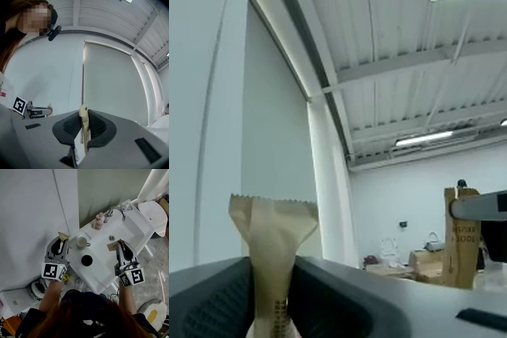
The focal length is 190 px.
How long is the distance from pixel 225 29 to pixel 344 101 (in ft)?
9.725

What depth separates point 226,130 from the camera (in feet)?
0.925

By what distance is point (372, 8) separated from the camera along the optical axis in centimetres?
165.5

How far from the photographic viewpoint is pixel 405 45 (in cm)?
223.1

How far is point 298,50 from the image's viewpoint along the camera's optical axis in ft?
5.163

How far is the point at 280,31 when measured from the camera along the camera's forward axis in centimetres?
131.0

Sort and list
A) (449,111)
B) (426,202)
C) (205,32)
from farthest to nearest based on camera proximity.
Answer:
(426,202), (449,111), (205,32)

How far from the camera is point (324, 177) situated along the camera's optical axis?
2099 mm

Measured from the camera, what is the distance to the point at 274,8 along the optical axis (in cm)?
110.4

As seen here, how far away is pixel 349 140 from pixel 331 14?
2659 millimetres

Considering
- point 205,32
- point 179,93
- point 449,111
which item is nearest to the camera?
point 179,93

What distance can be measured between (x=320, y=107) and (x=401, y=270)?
247.6cm

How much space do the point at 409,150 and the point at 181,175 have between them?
558.4 centimetres

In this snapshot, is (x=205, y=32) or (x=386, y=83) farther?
(x=386, y=83)

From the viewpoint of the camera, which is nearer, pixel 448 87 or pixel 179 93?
pixel 179 93

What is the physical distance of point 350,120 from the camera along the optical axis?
3.793 m

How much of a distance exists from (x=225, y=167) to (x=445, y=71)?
11.380 feet

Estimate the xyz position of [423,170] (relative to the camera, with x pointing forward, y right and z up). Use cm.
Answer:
(542.5, 233.0, -5.7)

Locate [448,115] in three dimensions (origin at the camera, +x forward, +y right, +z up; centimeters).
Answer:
(415.1, 241.3, 110.4)

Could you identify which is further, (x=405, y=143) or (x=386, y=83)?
(x=405, y=143)

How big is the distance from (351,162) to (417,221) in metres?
2.352

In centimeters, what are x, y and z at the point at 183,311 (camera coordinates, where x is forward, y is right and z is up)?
(5.0, -5.5, -5.8)

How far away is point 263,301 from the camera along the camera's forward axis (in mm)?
92
